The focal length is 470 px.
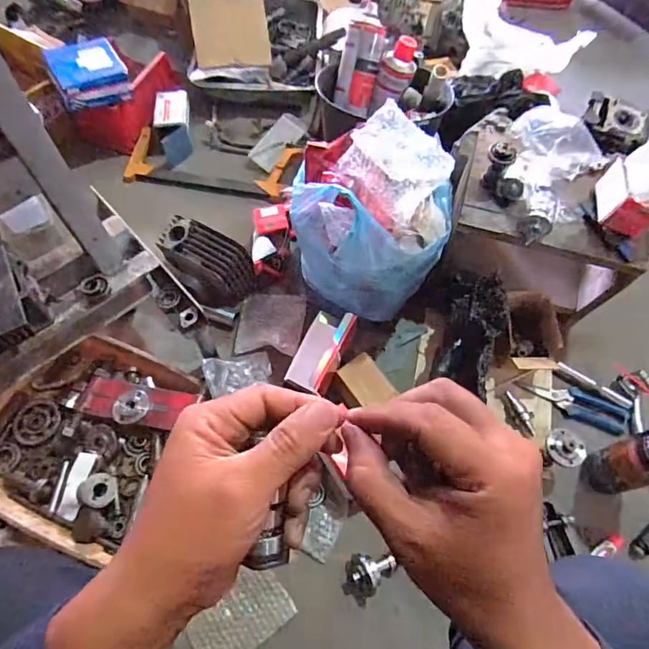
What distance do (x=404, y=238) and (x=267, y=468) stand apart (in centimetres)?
48.5

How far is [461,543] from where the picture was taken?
0.213 m

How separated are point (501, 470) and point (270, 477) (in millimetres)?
106

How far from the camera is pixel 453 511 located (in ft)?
0.713

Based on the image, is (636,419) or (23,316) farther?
(636,419)

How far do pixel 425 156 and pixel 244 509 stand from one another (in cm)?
52.6

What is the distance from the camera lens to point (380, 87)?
86.4cm

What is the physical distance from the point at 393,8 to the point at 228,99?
0.451 m

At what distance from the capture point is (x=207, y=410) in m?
0.255

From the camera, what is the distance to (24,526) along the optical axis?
25.33 inches

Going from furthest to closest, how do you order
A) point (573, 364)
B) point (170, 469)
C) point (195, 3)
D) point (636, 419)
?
point (195, 3) > point (573, 364) > point (636, 419) > point (170, 469)

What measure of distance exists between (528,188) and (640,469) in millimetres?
412

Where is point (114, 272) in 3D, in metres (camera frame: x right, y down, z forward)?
(-0.287, -0.071, 0.646)

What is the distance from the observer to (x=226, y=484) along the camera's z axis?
221mm

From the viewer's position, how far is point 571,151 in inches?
28.62

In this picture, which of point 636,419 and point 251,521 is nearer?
point 251,521

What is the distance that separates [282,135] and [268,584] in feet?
2.890

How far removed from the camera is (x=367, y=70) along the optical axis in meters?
0.849

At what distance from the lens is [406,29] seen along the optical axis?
114.0 cm

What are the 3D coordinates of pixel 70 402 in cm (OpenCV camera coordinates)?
(-40.8, 12.6, 76.1)

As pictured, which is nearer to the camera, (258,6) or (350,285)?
(350,285)

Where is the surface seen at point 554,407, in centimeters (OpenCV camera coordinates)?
(38.1, 13.7, 78.2)

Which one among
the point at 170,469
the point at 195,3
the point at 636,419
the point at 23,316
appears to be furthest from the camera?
the point at 195,3
